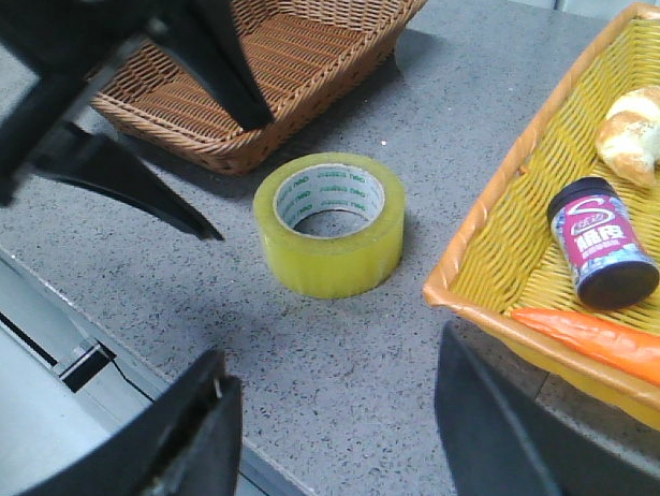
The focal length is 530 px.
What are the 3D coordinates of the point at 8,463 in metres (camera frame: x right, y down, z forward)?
(-0.704, 0.470, 1.164)

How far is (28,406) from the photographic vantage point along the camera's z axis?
4.108ft

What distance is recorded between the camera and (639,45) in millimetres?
478

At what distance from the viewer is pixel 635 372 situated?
0.292 meters

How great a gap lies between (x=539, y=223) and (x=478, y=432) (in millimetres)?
324

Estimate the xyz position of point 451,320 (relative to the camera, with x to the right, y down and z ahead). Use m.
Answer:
(0.082, 0.049, 0.362)

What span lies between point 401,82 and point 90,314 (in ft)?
1.266

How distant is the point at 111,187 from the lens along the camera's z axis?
227mm

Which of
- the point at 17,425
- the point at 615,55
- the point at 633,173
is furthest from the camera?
the point at 17,425

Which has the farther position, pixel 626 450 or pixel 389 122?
pixel 389 122

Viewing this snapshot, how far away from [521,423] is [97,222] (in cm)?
43.9

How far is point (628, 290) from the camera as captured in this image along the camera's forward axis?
0.329 metres

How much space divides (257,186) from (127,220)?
0.114m

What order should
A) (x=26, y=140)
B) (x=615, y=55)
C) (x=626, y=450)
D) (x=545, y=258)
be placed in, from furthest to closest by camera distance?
(x=615, y=55), (x=545, y=258), (x=626, y=450), (x=26, y=140)

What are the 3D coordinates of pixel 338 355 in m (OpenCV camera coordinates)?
(0.006, 0.071, 0.350)

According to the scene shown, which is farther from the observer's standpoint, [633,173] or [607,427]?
[633,173]

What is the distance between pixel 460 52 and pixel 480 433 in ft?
1.939

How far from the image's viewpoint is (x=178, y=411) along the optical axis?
8.5 centimetres

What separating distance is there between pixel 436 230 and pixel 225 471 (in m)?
0.338

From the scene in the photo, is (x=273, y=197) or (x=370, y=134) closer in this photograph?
(x=273, y=197)

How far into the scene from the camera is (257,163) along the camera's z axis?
477 millimetres

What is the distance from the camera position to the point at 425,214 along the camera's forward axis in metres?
0.435

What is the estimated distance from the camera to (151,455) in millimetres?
74
